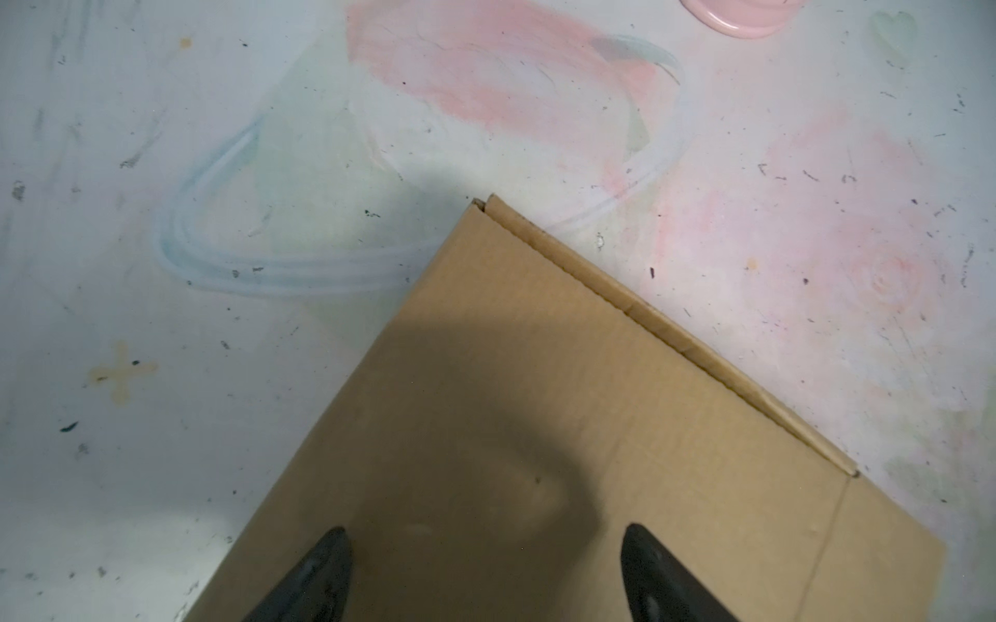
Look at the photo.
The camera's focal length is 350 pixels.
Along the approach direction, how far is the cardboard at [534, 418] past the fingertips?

Roughly 2.1 cm

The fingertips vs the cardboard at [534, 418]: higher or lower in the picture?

Lower

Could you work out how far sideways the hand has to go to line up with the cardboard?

Right by 1.6 cm

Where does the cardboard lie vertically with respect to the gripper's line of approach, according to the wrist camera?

Up by 2.2 cm

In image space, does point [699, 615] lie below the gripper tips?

Yes

